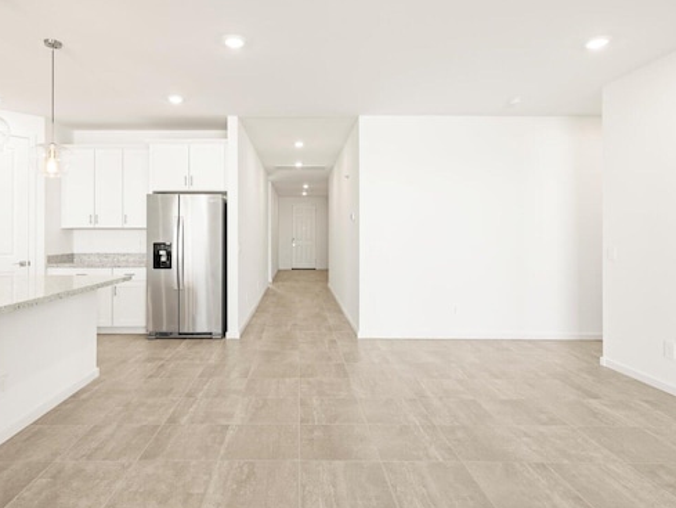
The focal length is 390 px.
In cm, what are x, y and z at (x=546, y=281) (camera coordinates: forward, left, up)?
(517, -257, -33)

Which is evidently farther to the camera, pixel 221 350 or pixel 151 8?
pixel 221 350

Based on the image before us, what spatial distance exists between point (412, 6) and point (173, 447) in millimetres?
3127

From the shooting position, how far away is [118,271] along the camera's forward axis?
4.84 m

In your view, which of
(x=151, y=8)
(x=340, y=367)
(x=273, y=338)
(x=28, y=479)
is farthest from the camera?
(x=273, y=338)

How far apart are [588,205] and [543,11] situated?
128 inches

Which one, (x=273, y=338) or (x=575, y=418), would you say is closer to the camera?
(x=575, y=418)

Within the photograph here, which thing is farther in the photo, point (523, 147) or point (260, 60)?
point (523, 147)

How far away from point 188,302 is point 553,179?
4.84 m

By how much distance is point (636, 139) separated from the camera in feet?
12.5

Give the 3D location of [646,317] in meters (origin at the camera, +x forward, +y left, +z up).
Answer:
(3.76, -2.70, -0.55)

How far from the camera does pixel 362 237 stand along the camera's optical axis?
500 cm

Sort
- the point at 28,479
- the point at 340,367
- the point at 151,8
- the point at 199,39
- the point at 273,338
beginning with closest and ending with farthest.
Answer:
the point at 28,479
the point at 151,8
the point at 199,39
the point at 340,367
the point at 273,338

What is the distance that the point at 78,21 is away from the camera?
2.45m

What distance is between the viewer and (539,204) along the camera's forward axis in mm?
5137

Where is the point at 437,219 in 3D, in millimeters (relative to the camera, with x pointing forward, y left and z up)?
(5071, -1232, 447)

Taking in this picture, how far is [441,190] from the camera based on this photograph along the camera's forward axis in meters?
5.07

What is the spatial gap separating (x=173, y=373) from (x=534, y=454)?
293 cm

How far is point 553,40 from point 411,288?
296 cm

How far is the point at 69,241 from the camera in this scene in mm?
5122

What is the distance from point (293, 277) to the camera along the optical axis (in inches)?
461

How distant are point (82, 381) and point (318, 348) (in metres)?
2.38

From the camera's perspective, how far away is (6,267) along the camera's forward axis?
4.31 meters
